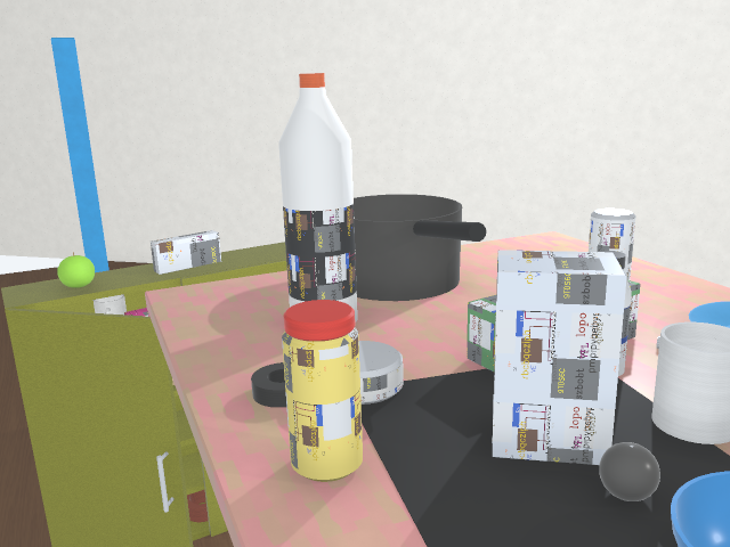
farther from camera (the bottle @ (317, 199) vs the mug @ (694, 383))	the bottle
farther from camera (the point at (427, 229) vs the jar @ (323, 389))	the point at (427, 229)
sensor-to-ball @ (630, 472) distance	489 mm
